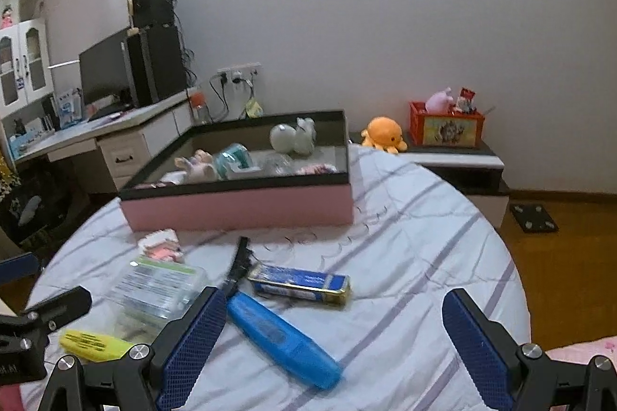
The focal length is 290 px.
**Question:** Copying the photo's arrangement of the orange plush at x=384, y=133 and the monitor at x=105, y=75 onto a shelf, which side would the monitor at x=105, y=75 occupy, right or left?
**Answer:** Left.

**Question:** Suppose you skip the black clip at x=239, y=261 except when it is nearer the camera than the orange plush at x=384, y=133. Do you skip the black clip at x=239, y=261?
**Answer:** No.

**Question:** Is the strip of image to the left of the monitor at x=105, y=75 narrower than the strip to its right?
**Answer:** Yes.

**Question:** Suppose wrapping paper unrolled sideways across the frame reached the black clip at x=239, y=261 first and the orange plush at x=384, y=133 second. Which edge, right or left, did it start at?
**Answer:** Left.

